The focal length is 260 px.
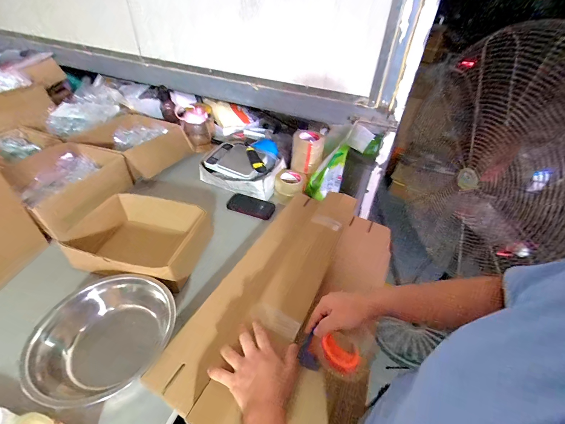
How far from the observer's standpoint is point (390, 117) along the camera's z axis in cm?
84.3

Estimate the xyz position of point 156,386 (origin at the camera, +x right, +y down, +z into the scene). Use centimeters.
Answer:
(-22.1, 30.8, 46.8)

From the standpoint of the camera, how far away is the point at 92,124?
3.900ft

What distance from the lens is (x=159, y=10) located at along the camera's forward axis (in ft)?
3.57

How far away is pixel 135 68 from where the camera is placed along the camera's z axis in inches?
51.17

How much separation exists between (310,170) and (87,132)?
3.293 feet

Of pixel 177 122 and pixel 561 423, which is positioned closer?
pixel 561 423

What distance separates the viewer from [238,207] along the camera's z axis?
2.988 ft

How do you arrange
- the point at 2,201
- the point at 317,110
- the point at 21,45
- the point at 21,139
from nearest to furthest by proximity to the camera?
the point at 2,201, the point at 317,110, the point at 21,139, the point at 21,45

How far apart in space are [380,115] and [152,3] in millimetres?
1022

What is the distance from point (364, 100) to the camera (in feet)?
2.77

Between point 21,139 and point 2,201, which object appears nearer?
point 2,201

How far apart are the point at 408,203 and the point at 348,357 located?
2.265ft

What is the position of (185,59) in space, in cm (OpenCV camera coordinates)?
(-46.3, -72.6, 126.3)

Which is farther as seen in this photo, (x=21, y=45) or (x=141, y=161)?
(x=21, y=45)

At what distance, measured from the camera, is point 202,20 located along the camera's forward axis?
107.6 cm

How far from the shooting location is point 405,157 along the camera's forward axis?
874mm

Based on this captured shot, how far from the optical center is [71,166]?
37.43 inches

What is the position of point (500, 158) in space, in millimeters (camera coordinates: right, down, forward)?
(626, -153, 759)

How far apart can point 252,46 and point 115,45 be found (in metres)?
0.68

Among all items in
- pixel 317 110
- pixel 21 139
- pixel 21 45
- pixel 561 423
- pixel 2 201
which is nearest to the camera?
pixel 561 423

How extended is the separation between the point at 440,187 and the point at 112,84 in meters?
1.68

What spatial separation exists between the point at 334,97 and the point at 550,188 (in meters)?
0.68
